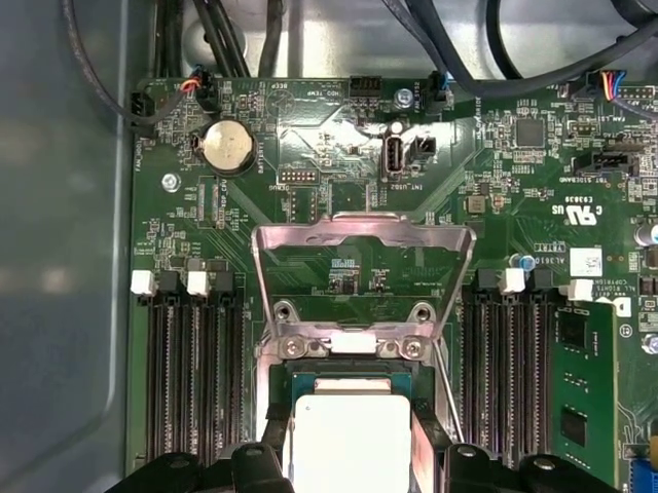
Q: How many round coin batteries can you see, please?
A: There is one coin battery.
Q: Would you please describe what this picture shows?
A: It shows a green computer motherboard in a metal case, with an open metal socket frame, memory slots on both sides, cables along the top, and a black gripper at the bottom by a pale square part.
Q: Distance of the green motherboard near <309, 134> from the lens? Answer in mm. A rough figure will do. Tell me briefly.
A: Looks like 166 mm.
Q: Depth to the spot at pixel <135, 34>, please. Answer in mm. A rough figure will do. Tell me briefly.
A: Approximately 169 mm.
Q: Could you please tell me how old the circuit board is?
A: Its age can't be told.
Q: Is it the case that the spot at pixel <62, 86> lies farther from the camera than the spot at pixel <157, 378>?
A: No
